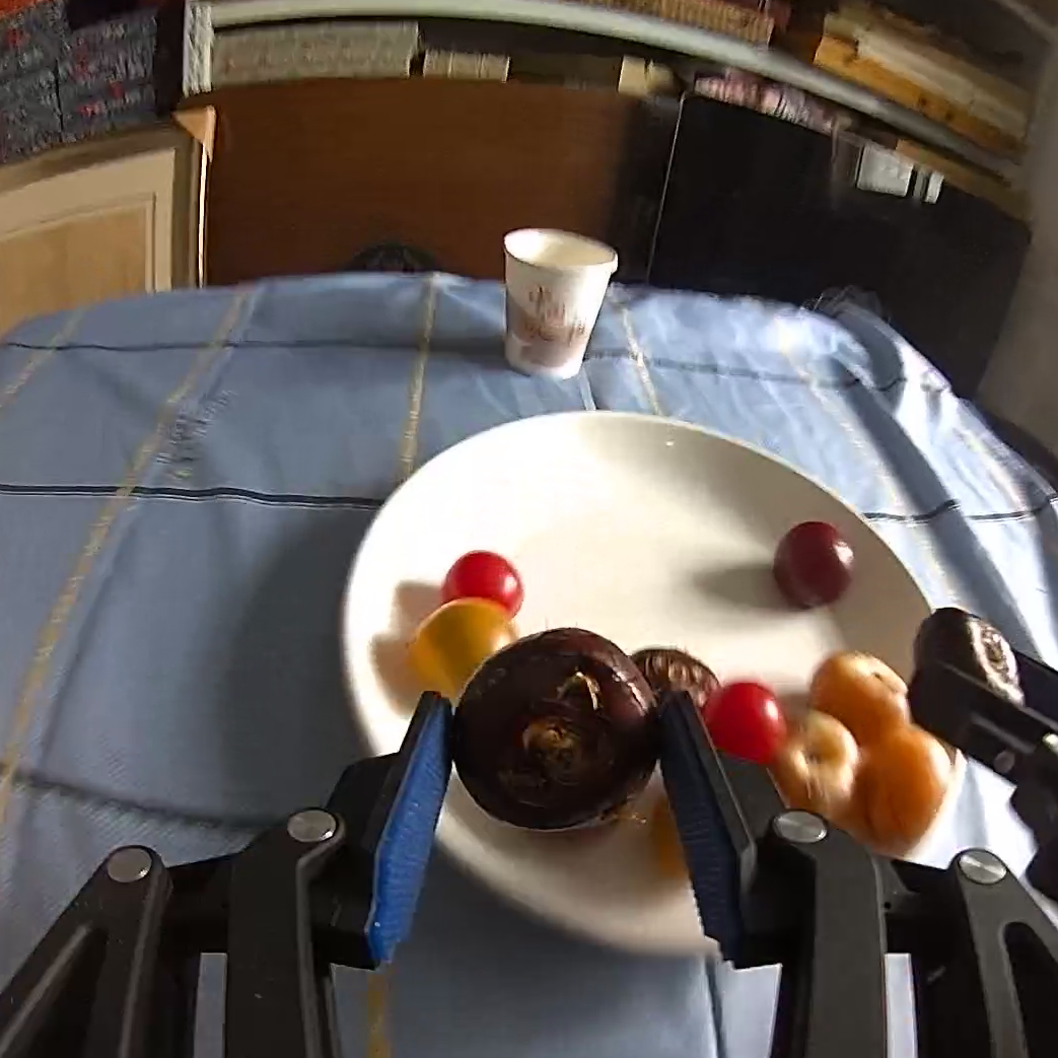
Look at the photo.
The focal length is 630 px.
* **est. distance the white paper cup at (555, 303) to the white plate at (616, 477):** 13.1 cm
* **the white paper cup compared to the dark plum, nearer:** The dark plum
